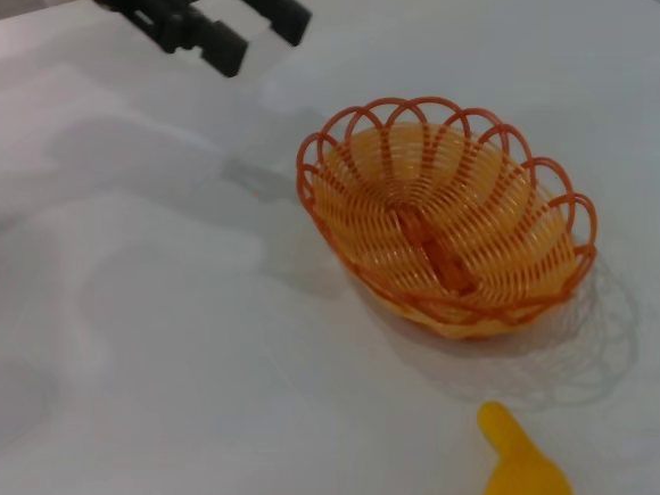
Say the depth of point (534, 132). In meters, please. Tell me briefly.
Measured from the camera, point (534, 132) is 0.439 meters away.
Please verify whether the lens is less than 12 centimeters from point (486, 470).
No
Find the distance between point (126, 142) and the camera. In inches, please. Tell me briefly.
From where the picture was taken, point (126, 142) is about 19.3 inches away.
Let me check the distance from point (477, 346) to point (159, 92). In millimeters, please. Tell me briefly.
The straight-line distance between point (477, 346) and point (159, 92) is 341 millimeters.
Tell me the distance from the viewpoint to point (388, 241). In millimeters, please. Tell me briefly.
From the lens, point (388, 241) is about 372 millimeters away.
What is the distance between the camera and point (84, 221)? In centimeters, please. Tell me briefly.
Looking through the camera, point (84, 221) is about 42.9 centimeters away.
